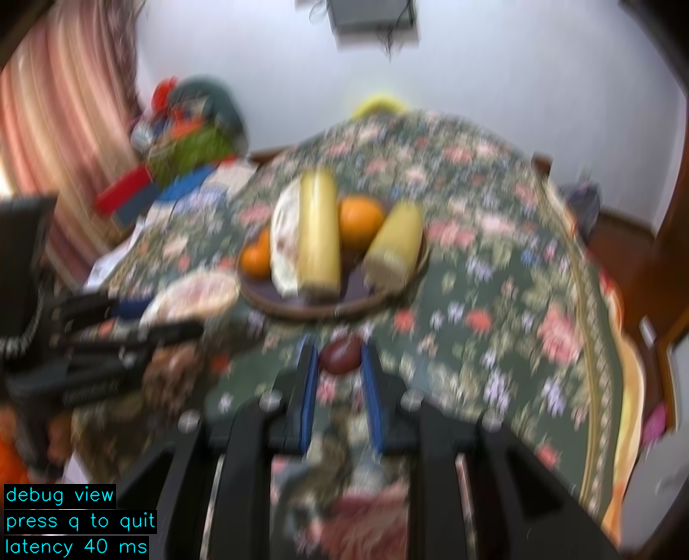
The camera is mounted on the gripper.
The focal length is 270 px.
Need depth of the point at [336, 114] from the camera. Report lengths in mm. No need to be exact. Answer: Roughly 1268 millimetres.
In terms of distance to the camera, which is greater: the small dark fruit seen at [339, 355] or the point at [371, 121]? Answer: The point at [371, 121] is the farther one.
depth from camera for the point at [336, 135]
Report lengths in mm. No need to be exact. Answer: The camera is 556 millimetres from the point at [336, 135].
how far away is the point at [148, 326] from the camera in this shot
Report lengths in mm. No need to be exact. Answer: Close to 133 millimetres.
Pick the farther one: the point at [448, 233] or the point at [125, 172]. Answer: The point at [125, 172], it's more distant.
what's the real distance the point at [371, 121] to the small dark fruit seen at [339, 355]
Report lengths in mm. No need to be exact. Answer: 600 millimetres
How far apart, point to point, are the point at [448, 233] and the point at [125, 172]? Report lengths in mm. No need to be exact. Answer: Looks like 1877 millimetres.
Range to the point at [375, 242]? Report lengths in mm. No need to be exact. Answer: 195 millimetres.
